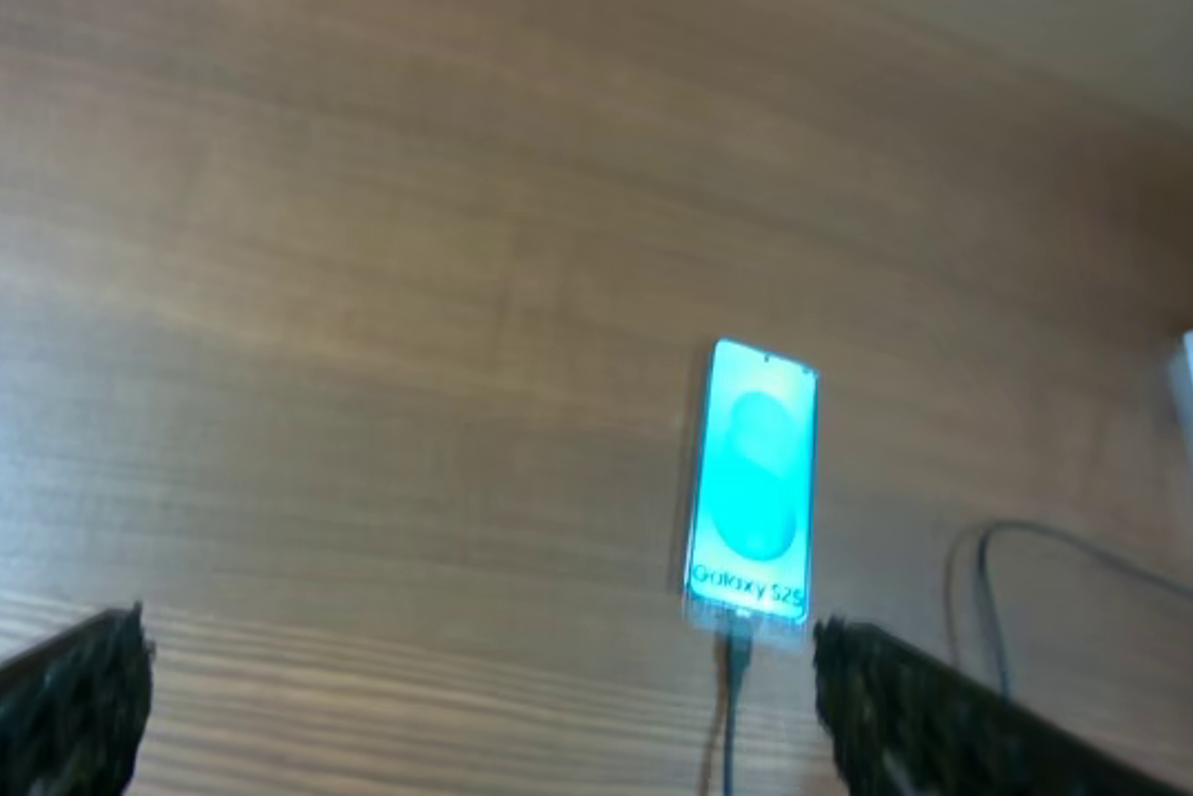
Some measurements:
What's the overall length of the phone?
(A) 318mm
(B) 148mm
B
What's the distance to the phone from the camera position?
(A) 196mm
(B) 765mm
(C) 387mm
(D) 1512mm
C
